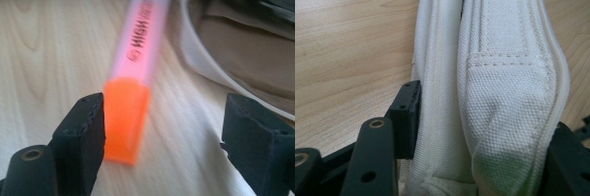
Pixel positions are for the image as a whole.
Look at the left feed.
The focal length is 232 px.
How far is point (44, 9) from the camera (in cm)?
17.0
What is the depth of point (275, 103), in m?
0.120
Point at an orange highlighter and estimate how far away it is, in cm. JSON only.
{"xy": [134, 70], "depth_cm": 12.4}
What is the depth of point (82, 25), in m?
0.160
